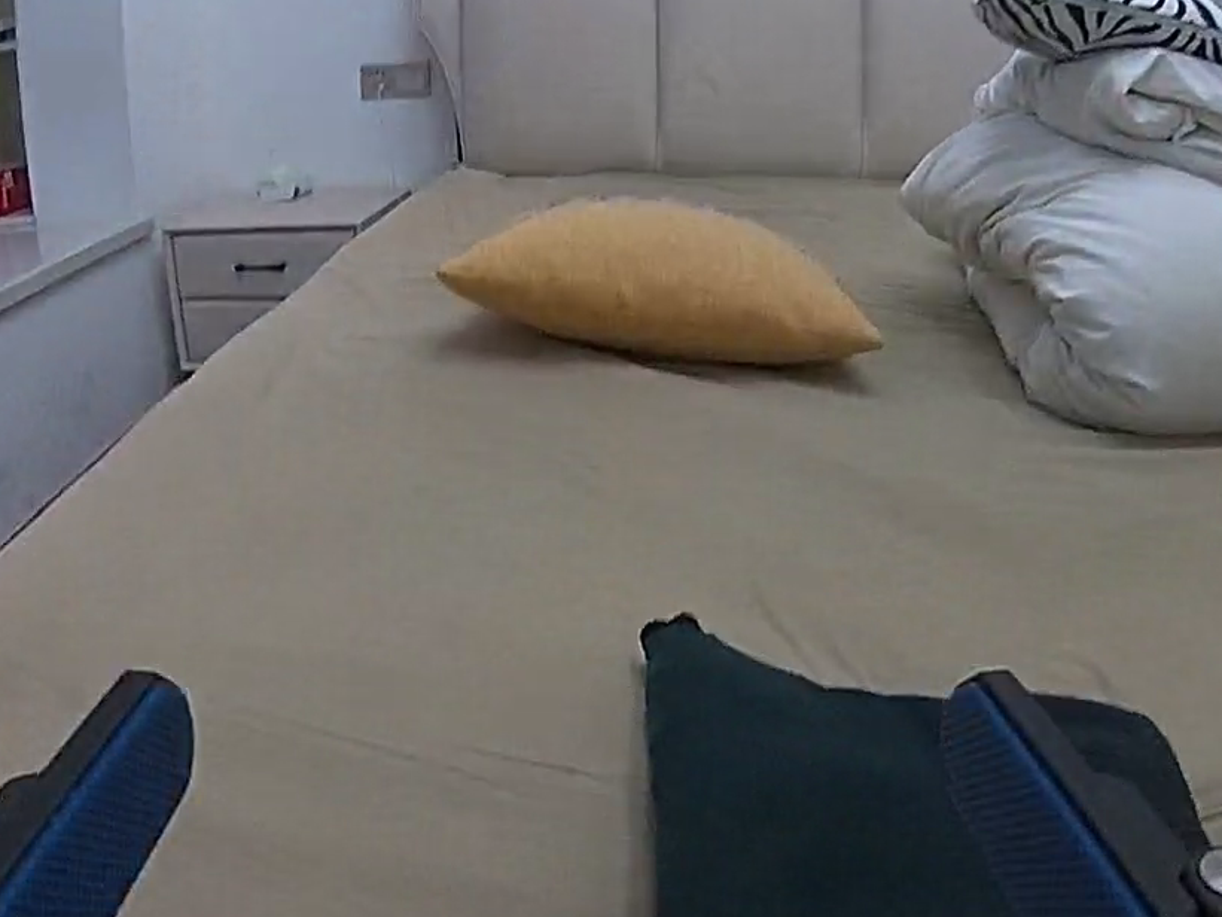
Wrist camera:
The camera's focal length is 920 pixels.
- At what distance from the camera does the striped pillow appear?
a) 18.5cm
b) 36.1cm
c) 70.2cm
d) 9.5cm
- c
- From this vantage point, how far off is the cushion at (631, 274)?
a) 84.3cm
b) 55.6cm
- a
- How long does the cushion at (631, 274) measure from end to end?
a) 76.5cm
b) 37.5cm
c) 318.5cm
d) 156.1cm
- b
